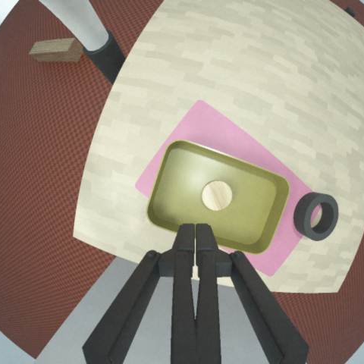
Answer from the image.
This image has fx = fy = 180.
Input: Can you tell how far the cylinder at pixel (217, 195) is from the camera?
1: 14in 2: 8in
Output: 1
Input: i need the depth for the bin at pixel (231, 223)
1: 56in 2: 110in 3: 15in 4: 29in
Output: 3
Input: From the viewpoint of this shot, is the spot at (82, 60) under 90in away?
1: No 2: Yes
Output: 2
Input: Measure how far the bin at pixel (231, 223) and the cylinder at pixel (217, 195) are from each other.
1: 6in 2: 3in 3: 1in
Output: 2
